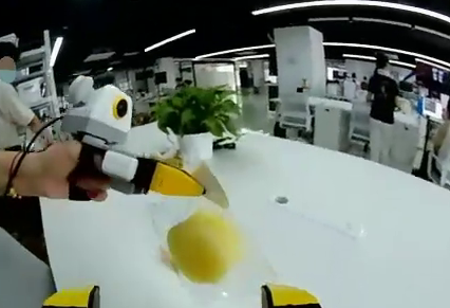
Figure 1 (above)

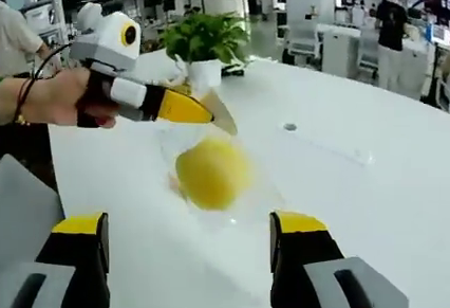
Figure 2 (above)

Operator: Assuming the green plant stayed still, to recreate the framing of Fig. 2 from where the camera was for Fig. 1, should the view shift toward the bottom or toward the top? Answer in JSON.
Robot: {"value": "toward the bottom"}
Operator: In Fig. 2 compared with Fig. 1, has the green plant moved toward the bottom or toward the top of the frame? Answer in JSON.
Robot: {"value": "toward the top"}
